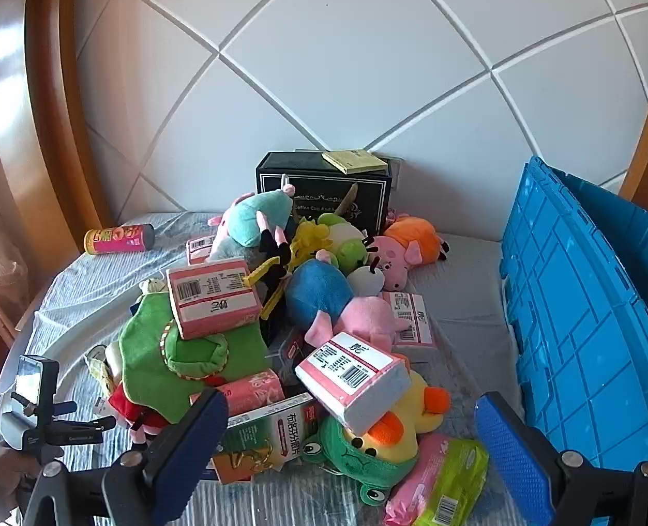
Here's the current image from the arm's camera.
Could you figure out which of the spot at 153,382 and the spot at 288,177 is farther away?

The spot at 288,177

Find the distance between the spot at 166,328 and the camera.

40.0 cm

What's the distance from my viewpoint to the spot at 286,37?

56.7 cm

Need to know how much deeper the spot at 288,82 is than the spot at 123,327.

9.4 cm

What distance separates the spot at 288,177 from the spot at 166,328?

38.1 cm

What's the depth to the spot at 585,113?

51.9 cm

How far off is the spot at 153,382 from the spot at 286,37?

69.4 cm

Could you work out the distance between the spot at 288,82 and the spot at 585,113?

71.7 cm

